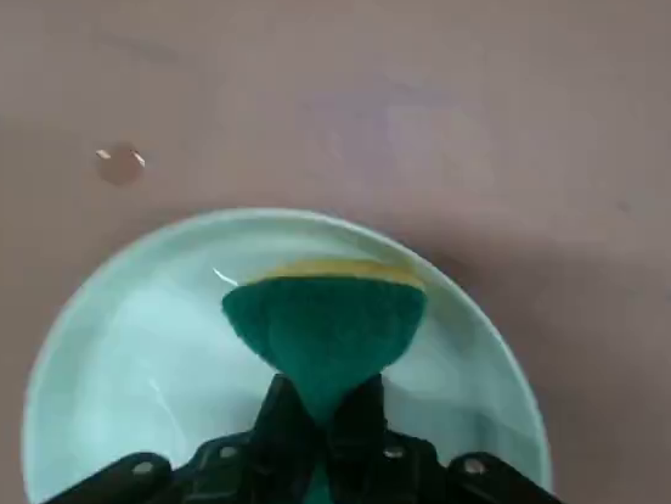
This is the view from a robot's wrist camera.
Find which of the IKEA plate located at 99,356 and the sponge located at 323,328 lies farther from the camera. IKEA plate
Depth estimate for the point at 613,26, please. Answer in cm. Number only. 14.7
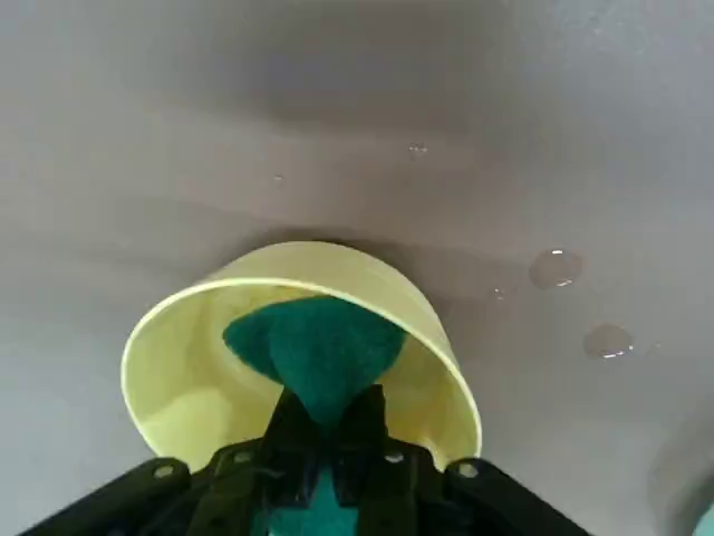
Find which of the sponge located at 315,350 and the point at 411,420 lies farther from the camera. point at 411,420
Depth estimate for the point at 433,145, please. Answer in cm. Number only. 13.6
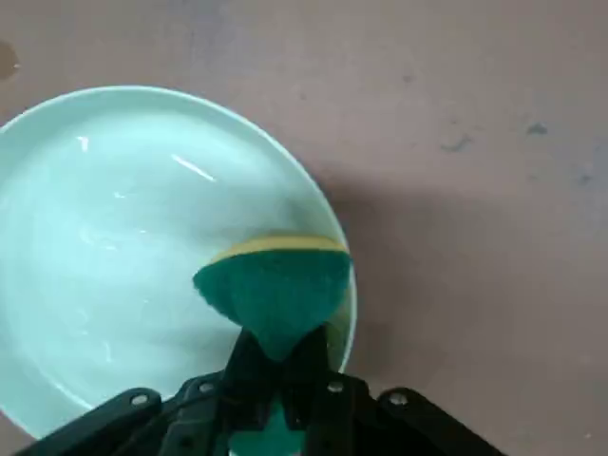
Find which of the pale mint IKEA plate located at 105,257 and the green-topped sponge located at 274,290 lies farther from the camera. pale mint IKEA plate
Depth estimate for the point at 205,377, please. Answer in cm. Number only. 11.0
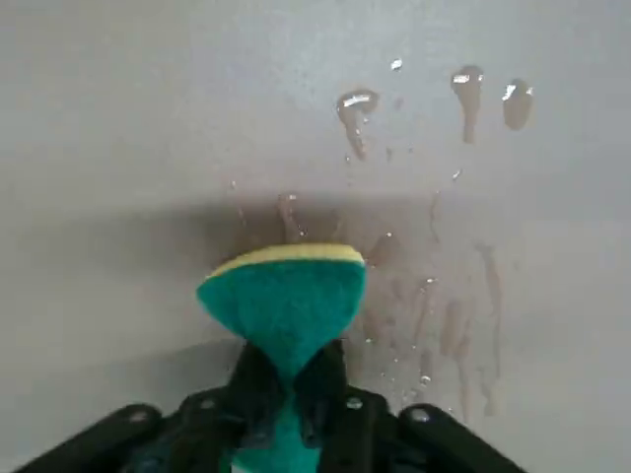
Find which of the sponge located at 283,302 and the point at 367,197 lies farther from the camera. point at 367,197
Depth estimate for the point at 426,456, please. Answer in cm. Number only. 8.8
